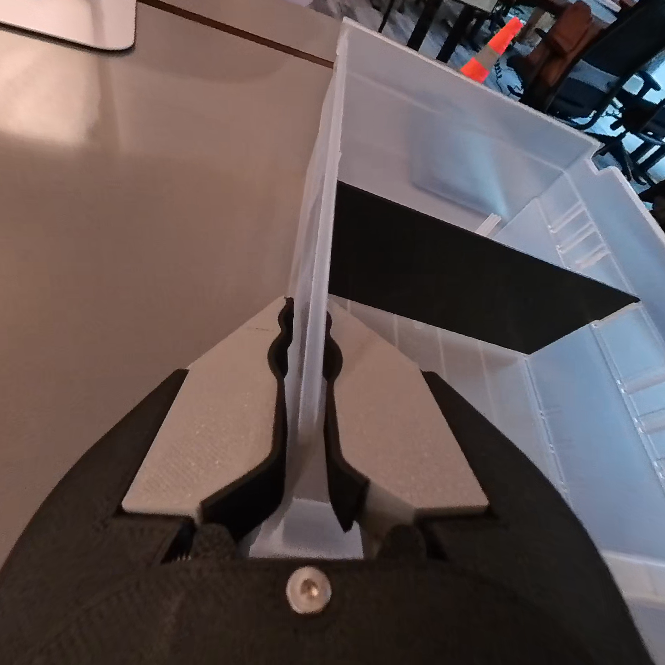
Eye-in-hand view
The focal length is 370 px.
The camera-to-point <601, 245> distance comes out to 258 mm.
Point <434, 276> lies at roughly 221 mm from the camera.
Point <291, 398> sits 125 mm from the camera.
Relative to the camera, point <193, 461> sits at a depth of 69 mm.
